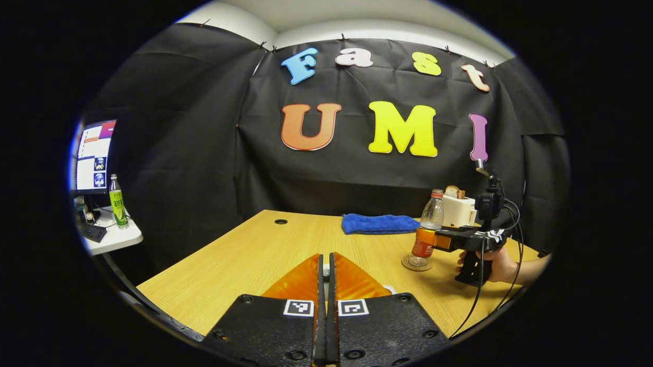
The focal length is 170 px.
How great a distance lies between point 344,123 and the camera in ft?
2.533

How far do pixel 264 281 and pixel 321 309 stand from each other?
0.271 m

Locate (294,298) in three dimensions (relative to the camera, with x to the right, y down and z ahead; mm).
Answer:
(-19, 75, 73)

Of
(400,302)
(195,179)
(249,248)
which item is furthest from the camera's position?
(195,179)

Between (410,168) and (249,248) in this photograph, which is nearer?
(249,248)

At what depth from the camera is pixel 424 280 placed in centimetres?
26.6

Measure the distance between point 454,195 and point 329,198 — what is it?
1.915ft

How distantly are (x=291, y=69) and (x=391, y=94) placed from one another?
667mm

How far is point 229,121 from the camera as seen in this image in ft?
2.462

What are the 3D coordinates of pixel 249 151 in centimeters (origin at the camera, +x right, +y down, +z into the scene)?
(-43.0, -20.4, 83.8)

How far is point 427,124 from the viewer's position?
0.671 meters

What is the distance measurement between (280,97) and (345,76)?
41.3cm

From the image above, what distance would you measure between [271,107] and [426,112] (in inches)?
33.42

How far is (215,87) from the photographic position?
60.5 centimetres

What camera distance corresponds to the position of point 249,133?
81.5 centimetres

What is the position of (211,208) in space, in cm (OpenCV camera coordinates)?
(-57.5, 14.0, 68.1)

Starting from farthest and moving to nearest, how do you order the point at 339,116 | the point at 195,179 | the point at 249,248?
the point at 339,116 > the point at 195,179 > the point at 249,248

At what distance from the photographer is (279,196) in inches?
32.72

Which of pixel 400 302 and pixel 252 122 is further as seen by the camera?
pixel 252 122

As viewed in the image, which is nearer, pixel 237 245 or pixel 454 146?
pixel 237 245

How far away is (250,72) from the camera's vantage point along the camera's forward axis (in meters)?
0.804

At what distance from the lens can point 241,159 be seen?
82.7 cm

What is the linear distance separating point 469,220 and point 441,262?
0.291m
